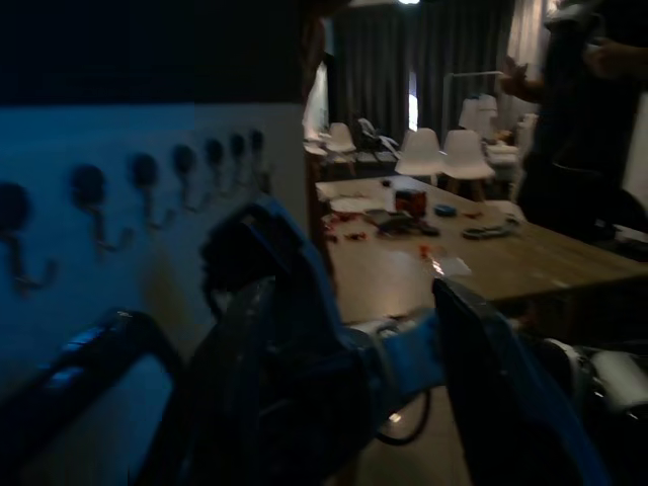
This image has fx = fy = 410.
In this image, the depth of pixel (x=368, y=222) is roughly 1064 mm.
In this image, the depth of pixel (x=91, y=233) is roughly 199 mm.
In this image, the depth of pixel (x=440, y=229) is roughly 1001 mm.
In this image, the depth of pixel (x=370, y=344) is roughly 227 mm.
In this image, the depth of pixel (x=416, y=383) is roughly 244 mm.
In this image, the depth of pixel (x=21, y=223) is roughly 164 mm.
